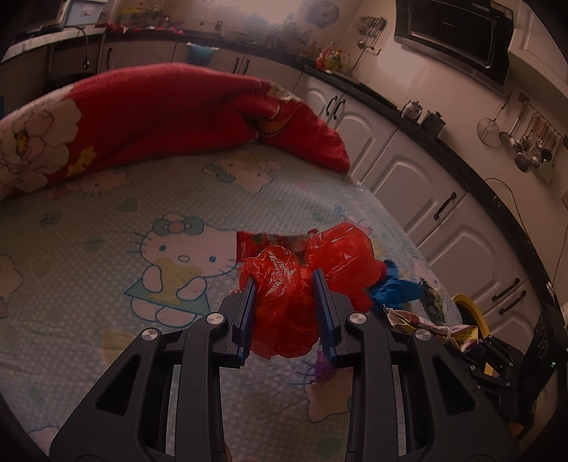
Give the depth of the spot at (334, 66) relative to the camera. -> roughly 1.393 meters
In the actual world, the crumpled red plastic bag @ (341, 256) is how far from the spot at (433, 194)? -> roughly 0.765 meters
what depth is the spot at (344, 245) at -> roughly 0.132 meters
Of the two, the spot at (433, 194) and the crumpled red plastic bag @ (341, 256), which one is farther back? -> the spot at (433, 194)
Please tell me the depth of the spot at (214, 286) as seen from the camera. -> roughly 0.174 meters
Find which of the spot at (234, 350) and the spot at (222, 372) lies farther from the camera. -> the spot at (222, 372)
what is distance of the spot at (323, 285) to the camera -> roughly 0.101 meters
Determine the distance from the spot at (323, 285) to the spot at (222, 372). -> roughly 0.104 meters
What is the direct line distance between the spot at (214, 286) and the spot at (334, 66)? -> roughly 1.874 meters
